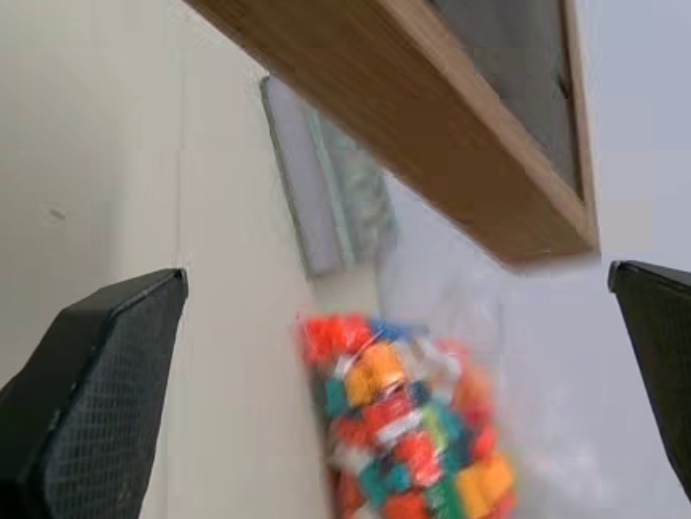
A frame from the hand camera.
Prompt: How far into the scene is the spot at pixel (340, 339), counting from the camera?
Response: Depth: 43.8 cm.

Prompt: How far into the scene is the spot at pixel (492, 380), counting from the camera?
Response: Depth: 52.4 cm.

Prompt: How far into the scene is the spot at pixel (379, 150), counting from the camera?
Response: Depth: 11.1 cm.

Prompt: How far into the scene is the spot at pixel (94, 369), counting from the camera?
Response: Depth: 6.8 cm.

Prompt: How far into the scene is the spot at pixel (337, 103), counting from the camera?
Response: Depth: 10.1 cm.

